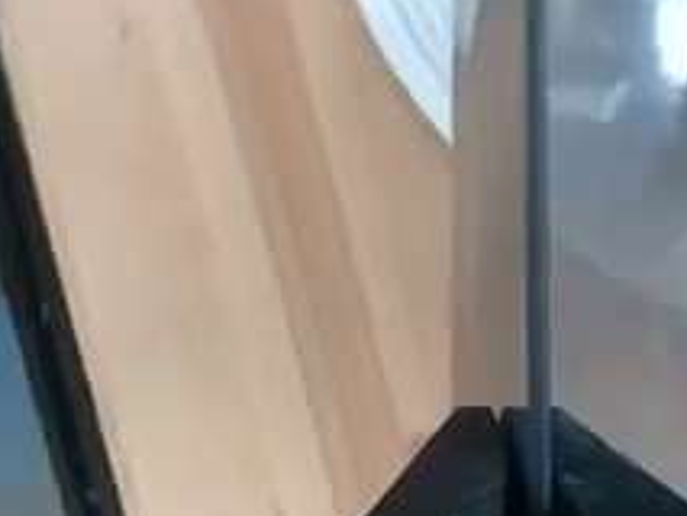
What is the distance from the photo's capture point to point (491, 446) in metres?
0.094

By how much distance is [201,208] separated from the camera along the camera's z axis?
0.335 meters

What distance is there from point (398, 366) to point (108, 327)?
9.7 cm

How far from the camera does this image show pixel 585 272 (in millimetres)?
252

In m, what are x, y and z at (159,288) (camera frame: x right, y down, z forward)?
(-0.058, 0.010, 0.341)

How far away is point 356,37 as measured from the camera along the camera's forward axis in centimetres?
31.8

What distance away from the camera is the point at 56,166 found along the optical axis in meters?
0.350

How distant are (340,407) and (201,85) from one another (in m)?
0.109

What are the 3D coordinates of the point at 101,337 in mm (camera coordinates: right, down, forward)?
(-77, 26, 348)

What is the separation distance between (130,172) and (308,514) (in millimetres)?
122

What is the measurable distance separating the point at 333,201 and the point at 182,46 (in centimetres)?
6.9

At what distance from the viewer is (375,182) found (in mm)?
318

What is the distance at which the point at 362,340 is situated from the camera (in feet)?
1.053

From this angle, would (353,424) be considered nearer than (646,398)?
No

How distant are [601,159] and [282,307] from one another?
118 millimetres

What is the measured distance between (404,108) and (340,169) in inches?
1.06

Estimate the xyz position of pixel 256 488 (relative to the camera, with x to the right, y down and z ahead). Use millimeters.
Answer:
(-27, 73, 335)

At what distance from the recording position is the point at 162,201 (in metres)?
0.338

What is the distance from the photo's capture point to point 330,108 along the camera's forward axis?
1.053ft
